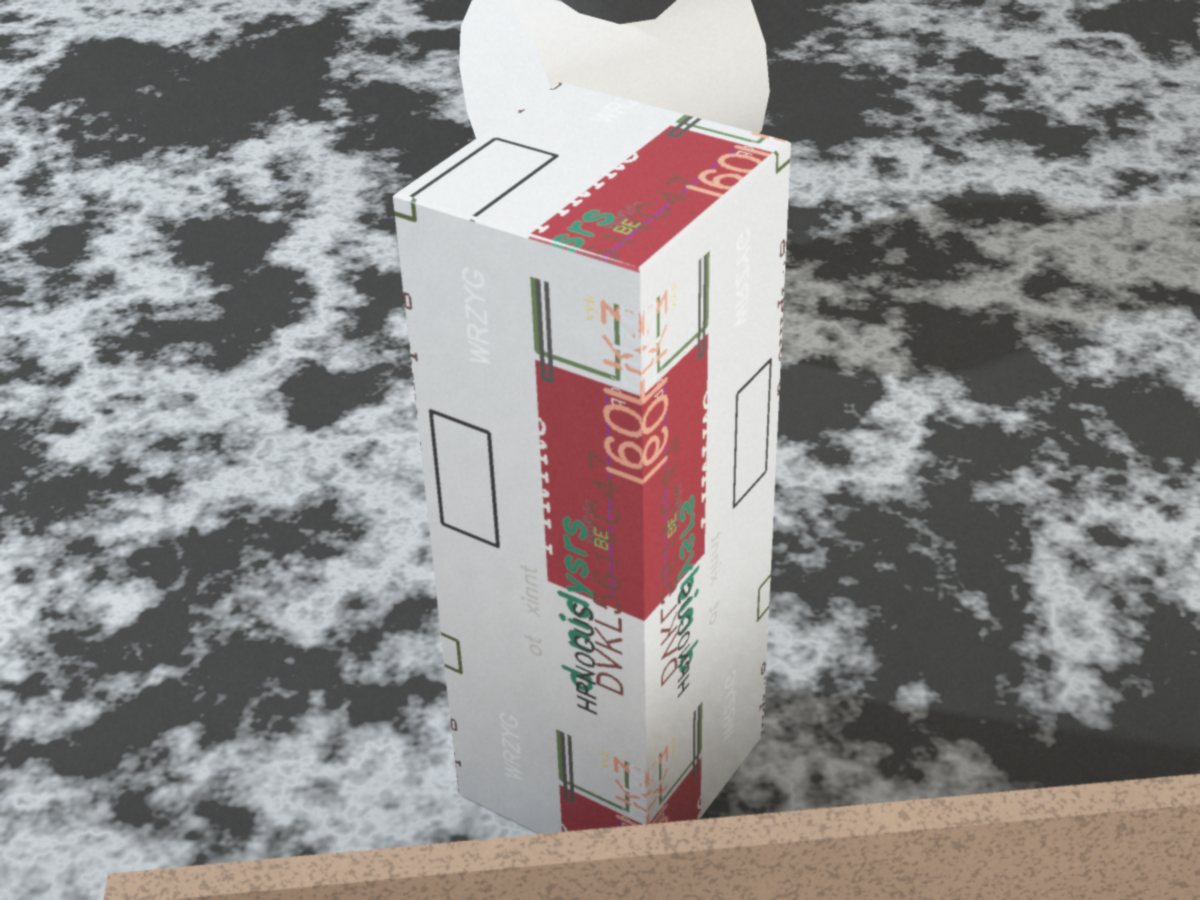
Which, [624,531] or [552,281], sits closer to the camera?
[552,281]

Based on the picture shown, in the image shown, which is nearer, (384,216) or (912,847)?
(912,847)

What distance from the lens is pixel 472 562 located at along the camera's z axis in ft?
1.51

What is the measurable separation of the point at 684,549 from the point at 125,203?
483 millimetres

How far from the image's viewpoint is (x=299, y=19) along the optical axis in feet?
3.27

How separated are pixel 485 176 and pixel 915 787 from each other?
0.24 m

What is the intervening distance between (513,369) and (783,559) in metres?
0.23

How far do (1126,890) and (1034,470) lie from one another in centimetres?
28.7

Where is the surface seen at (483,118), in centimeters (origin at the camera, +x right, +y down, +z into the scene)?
(-4.7, -13.4, 69.7)

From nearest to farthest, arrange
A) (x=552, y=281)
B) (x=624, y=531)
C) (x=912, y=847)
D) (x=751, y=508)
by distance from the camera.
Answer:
(x=912, y=847) → (x=552, y=281) → (x=624, y=531) → (x=751, y=508)

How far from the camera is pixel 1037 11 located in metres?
0.98

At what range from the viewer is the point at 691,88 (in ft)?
2.16

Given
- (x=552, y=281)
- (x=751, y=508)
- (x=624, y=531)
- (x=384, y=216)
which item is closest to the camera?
(x=552, y=281)

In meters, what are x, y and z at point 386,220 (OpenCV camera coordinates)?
(-0.100, -0.108, 0.808)

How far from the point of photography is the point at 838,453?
0.66 metres

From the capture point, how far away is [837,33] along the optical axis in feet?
3.16

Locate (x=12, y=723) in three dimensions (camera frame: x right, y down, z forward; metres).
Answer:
(-0.189, 0.088, 0.555)

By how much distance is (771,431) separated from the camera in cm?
46.6

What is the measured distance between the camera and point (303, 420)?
0.68m

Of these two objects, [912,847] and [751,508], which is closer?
[912,847]

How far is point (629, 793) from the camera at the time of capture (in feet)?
1.56

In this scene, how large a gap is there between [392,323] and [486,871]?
0.41 metres

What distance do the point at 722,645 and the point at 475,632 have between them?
0.07m
